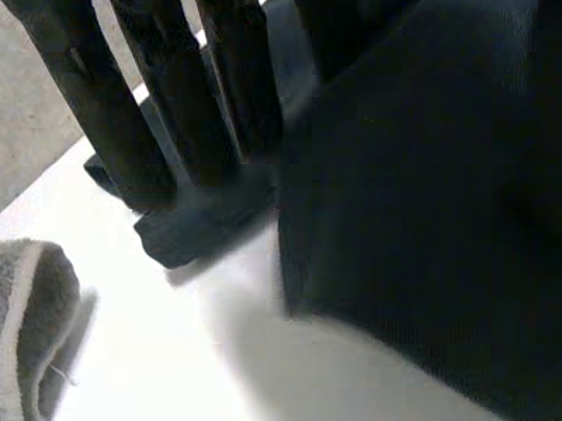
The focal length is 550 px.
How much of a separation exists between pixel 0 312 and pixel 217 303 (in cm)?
8.4

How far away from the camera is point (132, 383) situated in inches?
7.88

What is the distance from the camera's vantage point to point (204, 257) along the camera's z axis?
0.23 metres

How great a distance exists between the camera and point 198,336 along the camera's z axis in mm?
199

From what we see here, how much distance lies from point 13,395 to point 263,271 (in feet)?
0.33

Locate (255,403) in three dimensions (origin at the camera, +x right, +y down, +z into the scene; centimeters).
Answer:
(-0.8, 5.7, 16.1)

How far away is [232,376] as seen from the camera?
0.573 ft

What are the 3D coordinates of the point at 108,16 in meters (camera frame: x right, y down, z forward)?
(-0.188, -0.213, 0.625)

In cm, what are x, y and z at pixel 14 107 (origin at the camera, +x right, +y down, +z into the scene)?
(-28.1, -10.9, 60.4)

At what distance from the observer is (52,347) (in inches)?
8.83

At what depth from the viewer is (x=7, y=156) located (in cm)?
61.0

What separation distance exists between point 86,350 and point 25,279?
1.55 inches

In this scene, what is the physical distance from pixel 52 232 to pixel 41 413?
0.21m

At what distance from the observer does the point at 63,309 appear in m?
0.23

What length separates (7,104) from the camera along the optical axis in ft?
1.97

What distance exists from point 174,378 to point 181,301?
39mm

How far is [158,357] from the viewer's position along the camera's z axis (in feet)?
0.67
